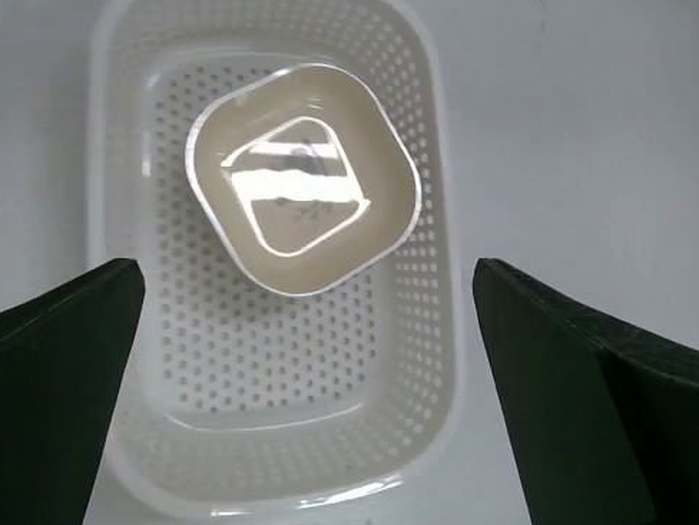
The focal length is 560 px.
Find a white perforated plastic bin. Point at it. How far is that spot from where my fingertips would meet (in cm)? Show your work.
Where the fingertips would meet: pixel (305, 270), depth ~ 14.9 cm
White perforated plastic bin: pixel (264, 400), depth ~ 42.5 cm
Ahead = object depth - fingertip depth = 42.5 - 14.9 = 27.6 cm
Right of the fingertips ~ -4.2 cm
Down from the fingertips ~ 12.9 cm
Straight-line distance = sqrt(ahead**2 + right**2 + down**2) = sqrt(27.6**2 + (-4.2)**2 + 12.9**2) = 30.8 cm
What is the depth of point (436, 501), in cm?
45.4
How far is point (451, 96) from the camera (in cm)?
50.5
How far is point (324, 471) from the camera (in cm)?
37.3
